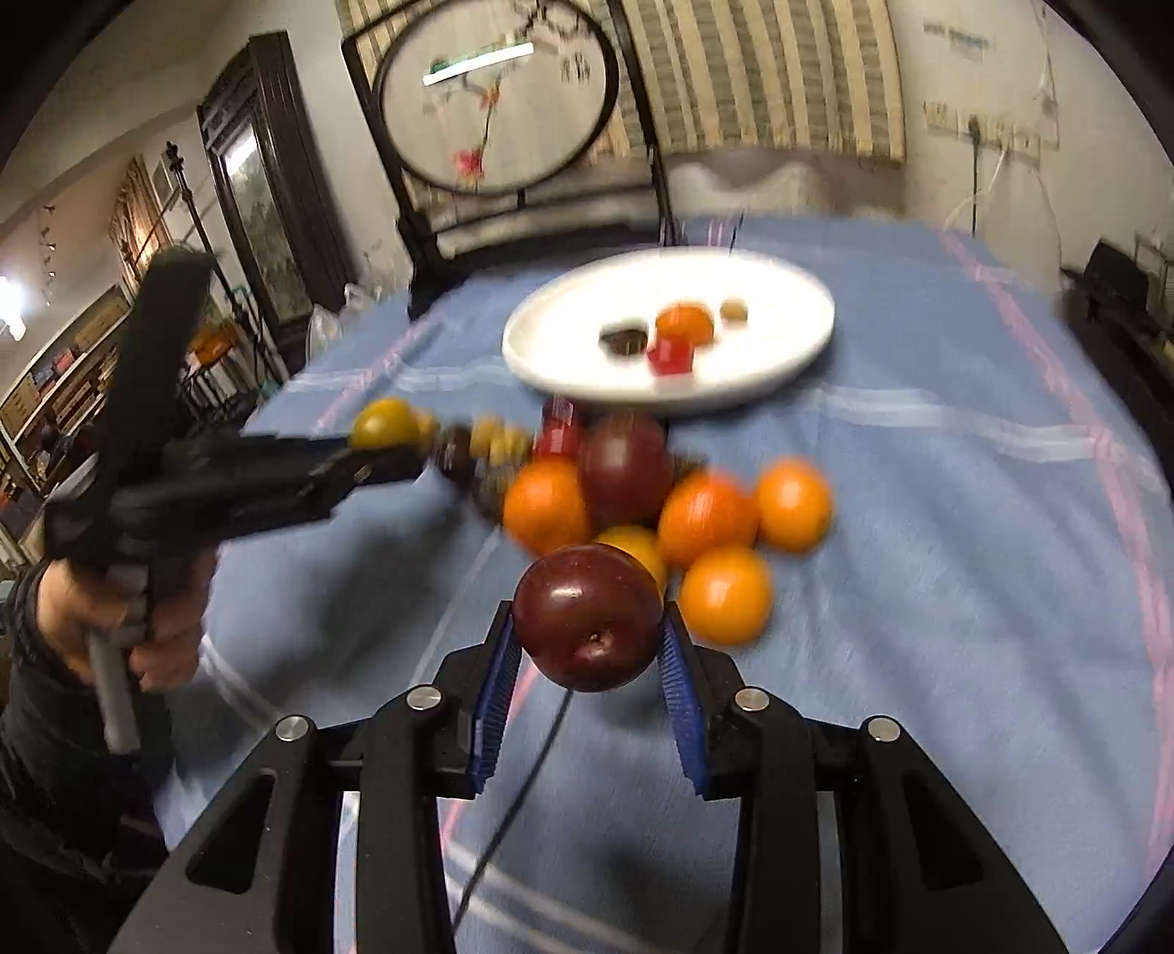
<question>Toward the dark brown round fruit at <588, 607>: does the white plate at <552, 349> go closer to the camera or farther from the camera?</question>
<answer>Closer</answer>
<question>Imagine the robot picked up the dark brown round fruit at <588, 607> and placed it at the red cherry tomato at <670, 356>. Would it have moved the object closer to the camera or farther from the camera?</question>
<answer>Farther</answer>
<question>Given a maximum jaw aperture of 2 centimeters, is the dark brown round fruit at <588, 607> too wide to be grasped between the jaws? (yes/no)</question>
<answer>Yes</answer>
<question>To be placed on the dark brown round fruit at <588, 607>, does the white plate at <552, 349> have to go down or up in the frame?</question>
<answer>Down</answer>
